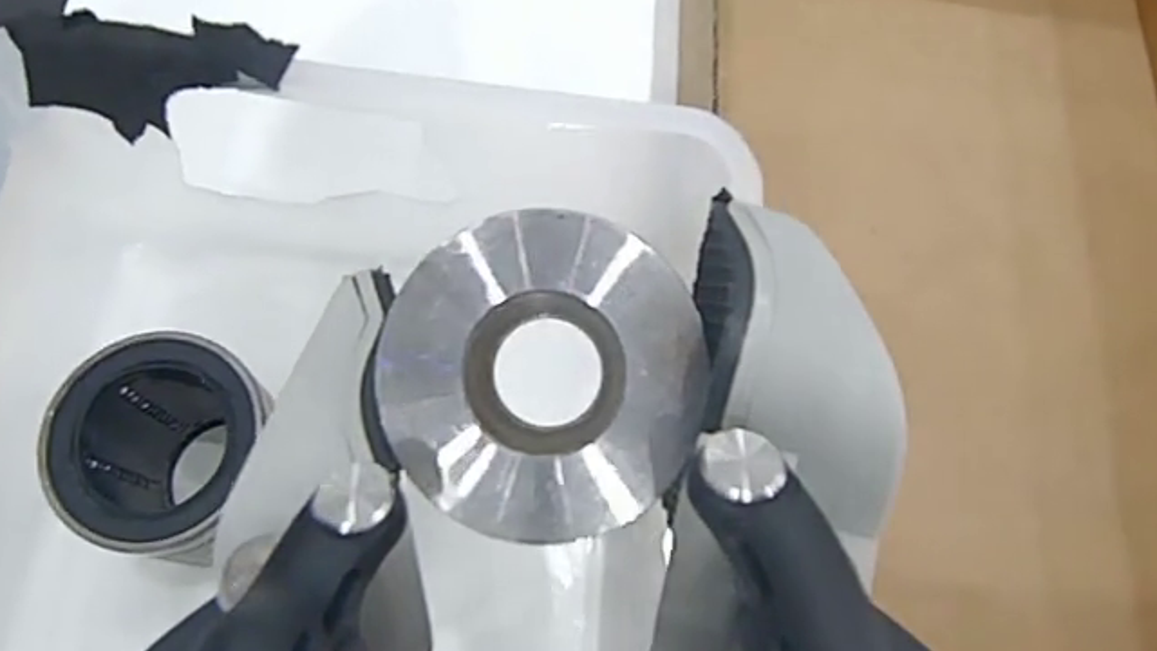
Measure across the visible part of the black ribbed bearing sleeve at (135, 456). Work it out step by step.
True size ≈ 5.0 cm
Edges: (94, 541), (196, 336)
Size in pixels = √((196 - 94)² + (541 - 336)²) = 229 px
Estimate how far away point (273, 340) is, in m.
0.276
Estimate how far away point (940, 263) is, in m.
0.308
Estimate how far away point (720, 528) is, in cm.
8.5
